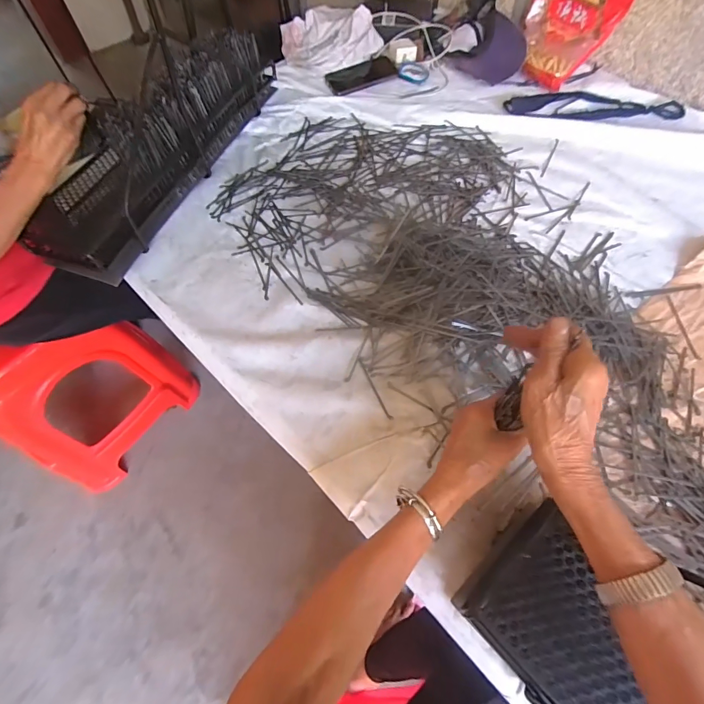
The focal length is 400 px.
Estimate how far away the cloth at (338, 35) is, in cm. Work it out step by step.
Edge pixels: (282, 53), (373, 24)
Physical size ≈ 22.5 cm
Size in pixels = √((373 - 282)² + (53 - 24)²) = 96 px
Distance from the camera = focal length × physical size / size in pixels = 400 × 22.5 / 96 = 93.8 cm
